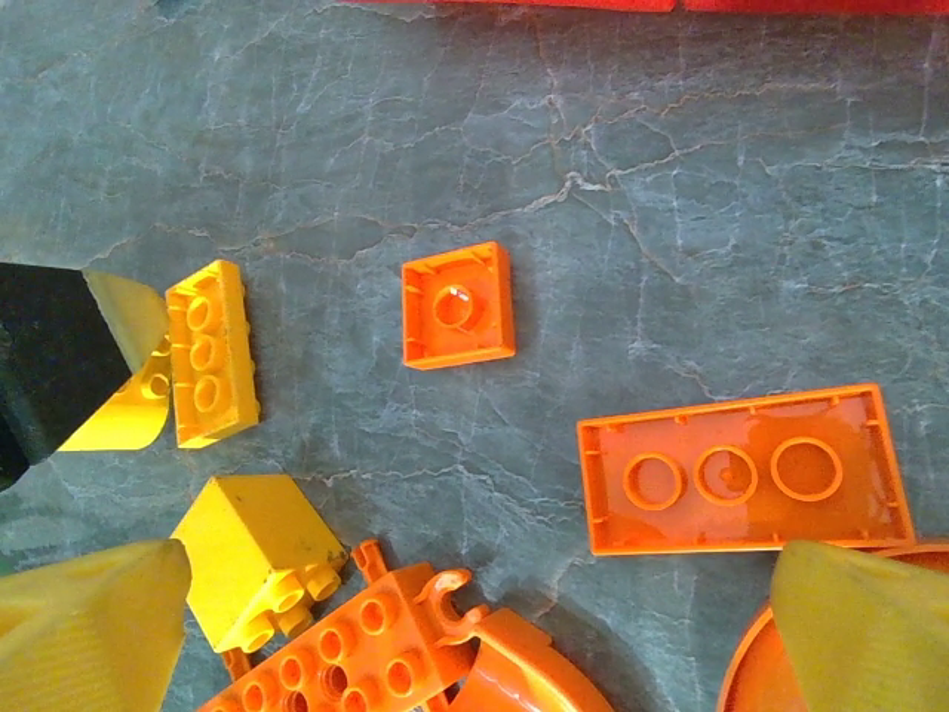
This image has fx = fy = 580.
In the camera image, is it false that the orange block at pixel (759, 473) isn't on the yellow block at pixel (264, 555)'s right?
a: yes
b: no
a
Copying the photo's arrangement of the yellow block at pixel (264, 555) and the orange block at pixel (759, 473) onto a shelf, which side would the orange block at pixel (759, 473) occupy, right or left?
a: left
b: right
b
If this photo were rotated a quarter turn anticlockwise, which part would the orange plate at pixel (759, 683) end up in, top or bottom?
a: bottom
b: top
b
